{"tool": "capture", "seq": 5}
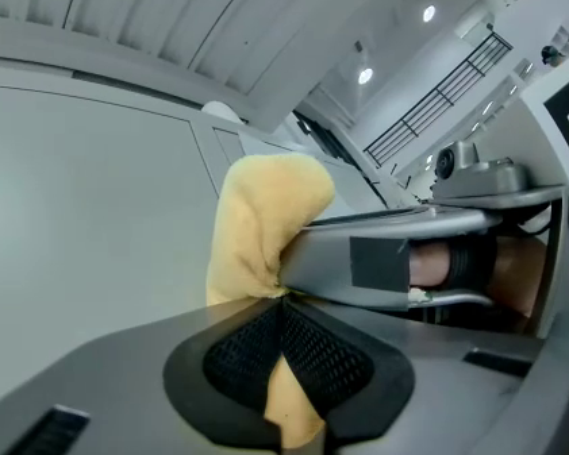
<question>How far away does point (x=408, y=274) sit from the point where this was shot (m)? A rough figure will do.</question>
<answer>0.07 meters</answer>
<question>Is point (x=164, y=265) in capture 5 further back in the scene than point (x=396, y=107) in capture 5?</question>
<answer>No</answer>
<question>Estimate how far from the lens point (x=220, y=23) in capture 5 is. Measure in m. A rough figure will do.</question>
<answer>0.79 meters</answer>
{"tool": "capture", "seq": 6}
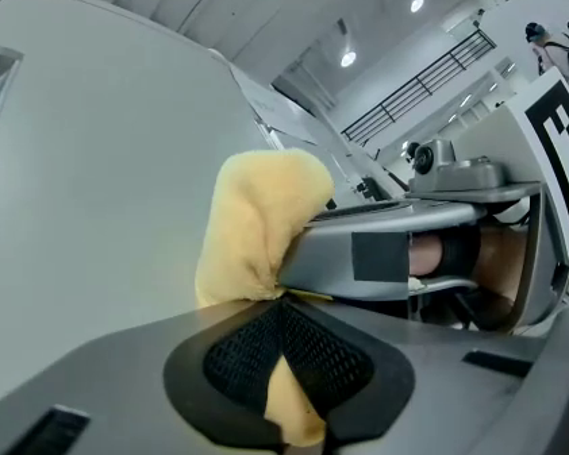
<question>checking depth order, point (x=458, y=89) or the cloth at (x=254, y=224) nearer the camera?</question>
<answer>The cloth at (x=254, y=224)</answer>
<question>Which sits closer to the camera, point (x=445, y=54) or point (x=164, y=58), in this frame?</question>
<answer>Point (x=164, y=58)</answer>
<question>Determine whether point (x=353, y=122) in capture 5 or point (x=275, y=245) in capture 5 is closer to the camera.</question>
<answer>Point (x=275, y=245) in capture 5</answer>
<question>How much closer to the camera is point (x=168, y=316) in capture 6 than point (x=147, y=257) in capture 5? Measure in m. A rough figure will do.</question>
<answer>0.02 meters</answer>
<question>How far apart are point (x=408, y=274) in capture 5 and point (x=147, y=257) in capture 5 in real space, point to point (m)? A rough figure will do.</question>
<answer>0.13 meters</answer>
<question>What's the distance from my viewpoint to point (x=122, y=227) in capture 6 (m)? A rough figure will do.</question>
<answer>0.09 meters</answer>
